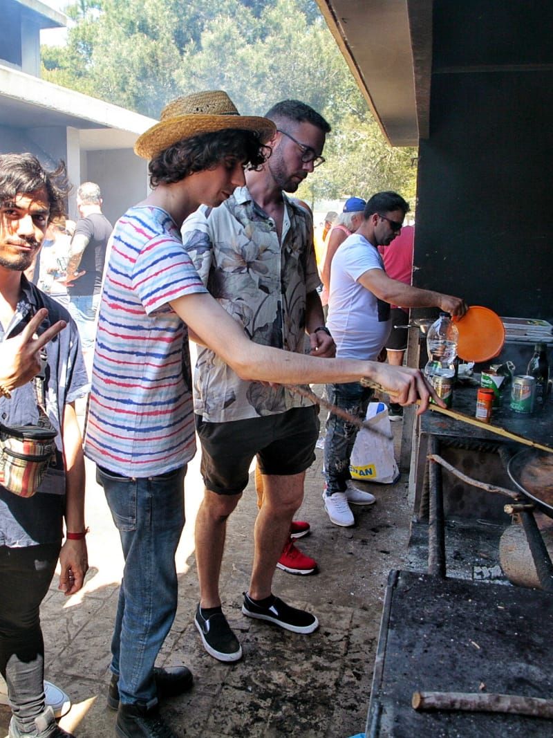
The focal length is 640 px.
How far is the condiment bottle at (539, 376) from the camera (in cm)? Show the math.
Edge pixels: (536, 344), (539, 407)
Physical span ≈ 33.4 cm
Span in the image = √((539 - 536)² + (407 - 344)²) = 63 px
Depth = focal length · physical span / span in the image = 640 · 33.4 / 63 = 339.3 cm
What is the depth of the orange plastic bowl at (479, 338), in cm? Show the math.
Edge pixels: (479, 305), (479, 363)
Physical span ≈ 32.7 cm
Span in the image = 363 - 305 = 58 px
Depth = focal length · physical span / span in the image = 640 · 32.7 / 58 = 360.8 cm
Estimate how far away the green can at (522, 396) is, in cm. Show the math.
Edge pixels: (525, 374), (522, 413)
Physical span ≈ 18.6 cm
Span in the image = √((525 - 522)² + (413 - 374)²) = 39 px
Depth = focal length · physical span / span in the image = 640 · 18.6 / 39 = 305.2 cm
